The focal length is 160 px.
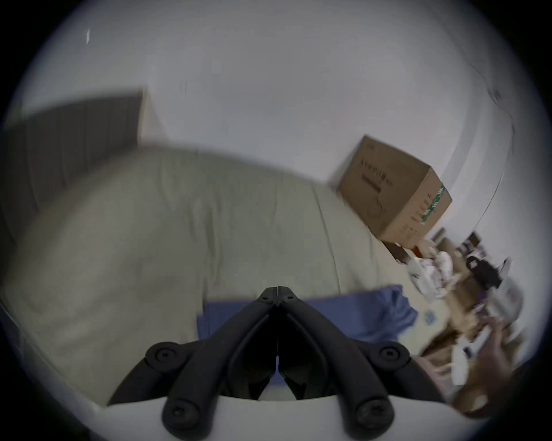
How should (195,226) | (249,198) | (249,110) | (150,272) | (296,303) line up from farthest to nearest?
(249,110) > (249,198) > (195,226) > (150,272) > (296,303)

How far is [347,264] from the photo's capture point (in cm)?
50.5

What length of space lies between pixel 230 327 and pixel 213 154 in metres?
0.94

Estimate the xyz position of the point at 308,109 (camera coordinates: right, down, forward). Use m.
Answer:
(0.202, -0.701, 0.858)

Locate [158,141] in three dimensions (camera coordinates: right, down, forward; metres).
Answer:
(-0.735, -0.499, 0.772)

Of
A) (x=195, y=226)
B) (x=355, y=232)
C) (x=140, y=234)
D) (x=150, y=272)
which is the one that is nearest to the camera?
(x=150, y=272)

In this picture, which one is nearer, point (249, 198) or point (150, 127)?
point (249, 198)

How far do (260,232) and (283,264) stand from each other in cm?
11.7

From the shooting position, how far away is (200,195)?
0.50 m

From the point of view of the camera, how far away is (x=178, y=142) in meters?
0.84

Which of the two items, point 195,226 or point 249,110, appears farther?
point 249,110

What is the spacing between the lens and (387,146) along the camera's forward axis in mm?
804

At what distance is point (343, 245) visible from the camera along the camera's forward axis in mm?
585

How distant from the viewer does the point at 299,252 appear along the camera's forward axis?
46.4 centimetres

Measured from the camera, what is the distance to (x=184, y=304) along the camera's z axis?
0.24m

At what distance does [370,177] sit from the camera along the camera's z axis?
93.1cm

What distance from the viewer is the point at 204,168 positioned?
0.67m

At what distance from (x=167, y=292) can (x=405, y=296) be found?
79.7cm

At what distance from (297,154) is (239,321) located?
111.4 cm

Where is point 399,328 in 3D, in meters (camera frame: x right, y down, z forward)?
(0.398, 0.345, 0.351)

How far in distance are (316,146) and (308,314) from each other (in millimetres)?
1136

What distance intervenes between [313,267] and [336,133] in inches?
37.92
